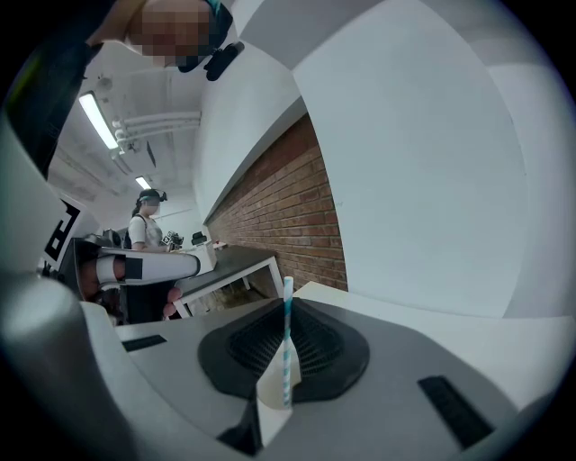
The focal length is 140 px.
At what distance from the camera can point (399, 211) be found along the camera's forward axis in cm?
21.9

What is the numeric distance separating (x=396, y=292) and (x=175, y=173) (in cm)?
485.9

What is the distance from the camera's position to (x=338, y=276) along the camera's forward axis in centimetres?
62.4

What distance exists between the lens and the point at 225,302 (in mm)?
1785

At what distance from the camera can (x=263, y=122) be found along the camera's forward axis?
0.514m

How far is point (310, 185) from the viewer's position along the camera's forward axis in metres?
0.604

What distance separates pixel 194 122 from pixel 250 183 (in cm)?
169.2

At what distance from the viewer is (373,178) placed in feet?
0.787

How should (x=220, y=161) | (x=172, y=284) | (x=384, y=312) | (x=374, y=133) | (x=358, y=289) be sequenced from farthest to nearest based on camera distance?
1. (x=220, y=161)
2. (x=358, y=289)
3. (x=384, y=312)
4. (x=374, y=133)
5. (x=172, y=284)

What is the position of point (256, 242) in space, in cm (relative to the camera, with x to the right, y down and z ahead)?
(-30.0, 11.2, 126.4)

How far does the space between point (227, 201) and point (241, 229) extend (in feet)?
1.607

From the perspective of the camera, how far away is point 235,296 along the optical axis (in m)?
1.865

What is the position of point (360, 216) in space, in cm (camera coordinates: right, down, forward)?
(16.5, -3.3, 29.0)

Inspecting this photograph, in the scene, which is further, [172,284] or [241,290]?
[241,290]

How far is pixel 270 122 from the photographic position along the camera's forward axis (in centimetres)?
48.4

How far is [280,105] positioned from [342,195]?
0.442 meters

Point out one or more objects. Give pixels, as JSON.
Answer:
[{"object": "striped straw", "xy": [288, 361]}]

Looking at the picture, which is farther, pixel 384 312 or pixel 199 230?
pixel 199 230
